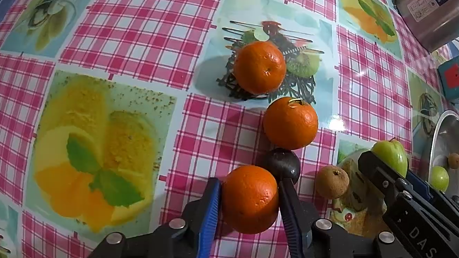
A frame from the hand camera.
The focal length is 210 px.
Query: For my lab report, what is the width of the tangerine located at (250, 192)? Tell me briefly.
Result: My estimate is 0.030 m.
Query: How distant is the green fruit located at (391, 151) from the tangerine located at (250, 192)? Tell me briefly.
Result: Around 0.119 m.
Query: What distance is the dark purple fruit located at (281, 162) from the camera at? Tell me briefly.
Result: Approximately 0.130 m.
